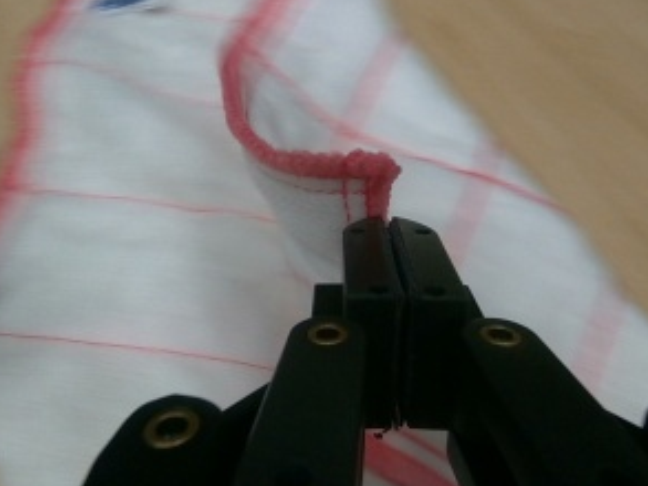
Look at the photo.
**Question:** Looking at this photo, what's the depth of the cloth at (144, 261)? Roughly is fine.
**Answer:** 14 centimetres

**Question:** quick check: point (281, 135) or point (253, 266) closer to cam?
**Answer:** point (253, 266)

**Question:** Which is more close to camera, point (184, 118) or point (78, 356)?
**Answer:** point (78, 356)

**Question:** Say the depth of point (184, 290). Roughly is fine.
**Answer:** 14 centimetres

**Question:** distance camera point (29, 365)
Roughly is fine.
**Answer:** 12 centimetres

**Question:** How far does point (202, 131) lie from the point of view of this shot? Roughly is fine.
**Answer:** 17 centimetres

